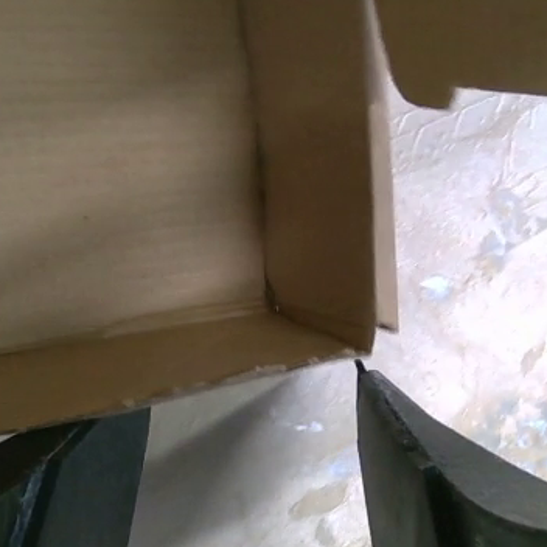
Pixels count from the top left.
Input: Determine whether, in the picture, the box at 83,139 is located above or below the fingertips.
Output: above
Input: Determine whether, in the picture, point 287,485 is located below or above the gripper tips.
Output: below
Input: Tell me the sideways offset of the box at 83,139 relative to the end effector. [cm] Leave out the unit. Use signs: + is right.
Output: -3.8
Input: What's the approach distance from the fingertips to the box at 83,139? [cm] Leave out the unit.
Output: 3.6
